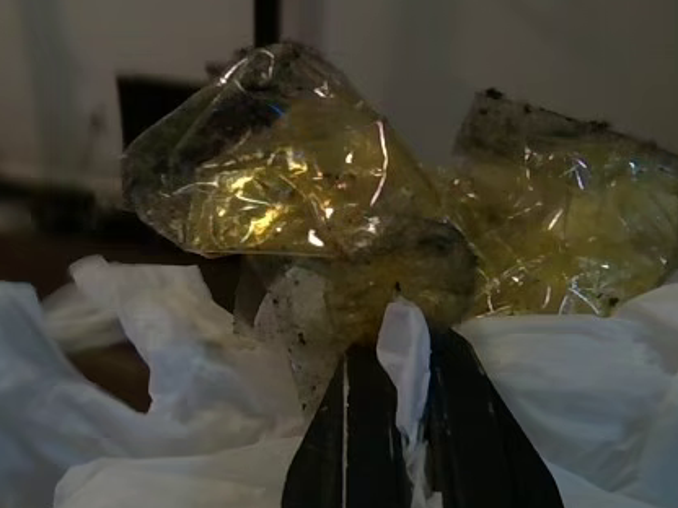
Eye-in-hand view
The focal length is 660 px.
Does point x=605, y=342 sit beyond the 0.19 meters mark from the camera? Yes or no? No.
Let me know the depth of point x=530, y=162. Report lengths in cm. The camera is 14 centimeters from point x=530, y=162.
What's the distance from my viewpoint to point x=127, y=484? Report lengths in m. Approximately 0.11 meters.
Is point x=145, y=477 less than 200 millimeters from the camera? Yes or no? Yes.
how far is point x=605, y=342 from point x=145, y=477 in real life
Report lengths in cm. Just about 8 centimeters.
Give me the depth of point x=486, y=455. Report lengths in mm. Estimated at 76 millimeters.
